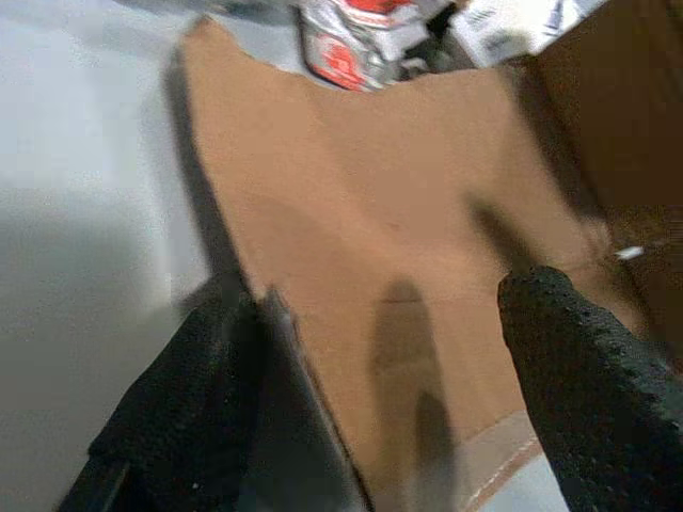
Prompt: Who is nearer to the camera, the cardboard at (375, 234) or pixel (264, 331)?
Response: pixel (264, 331)

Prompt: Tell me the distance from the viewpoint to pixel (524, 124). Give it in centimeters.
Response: 18.7 cm

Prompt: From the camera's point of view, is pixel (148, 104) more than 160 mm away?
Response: nope

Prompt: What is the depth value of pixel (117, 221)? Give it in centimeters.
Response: 9.7 cm

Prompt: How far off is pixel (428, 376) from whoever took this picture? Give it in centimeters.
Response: 10.5 cm

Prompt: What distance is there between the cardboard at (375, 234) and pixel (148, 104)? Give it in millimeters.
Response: 71 mm

